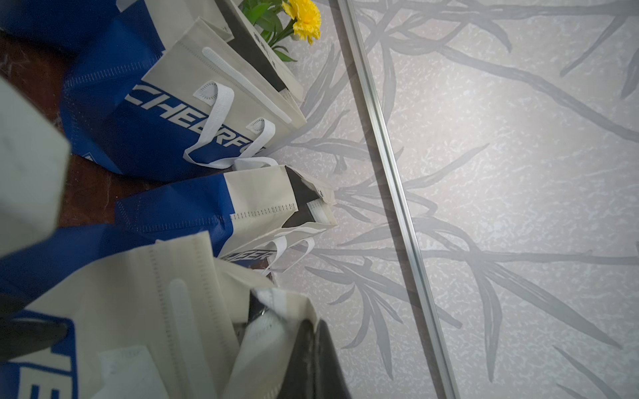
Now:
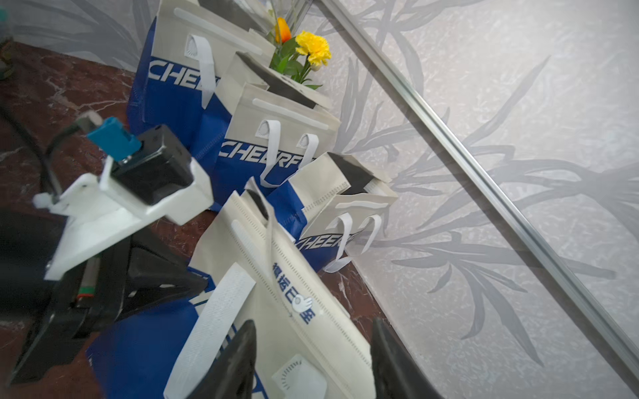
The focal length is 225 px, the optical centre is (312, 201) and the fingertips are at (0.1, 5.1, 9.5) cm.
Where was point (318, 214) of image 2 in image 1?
[249, 229]
